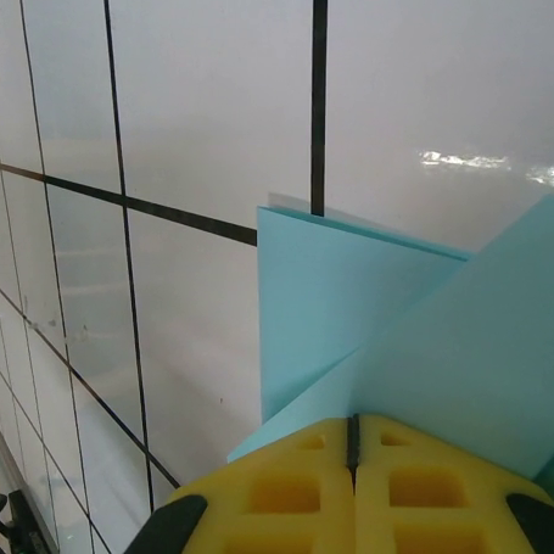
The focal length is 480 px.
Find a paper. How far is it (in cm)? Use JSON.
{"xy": [505, 358], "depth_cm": 6.8}
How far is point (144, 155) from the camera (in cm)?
14.7
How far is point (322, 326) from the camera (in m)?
0.099
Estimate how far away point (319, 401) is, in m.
0.099
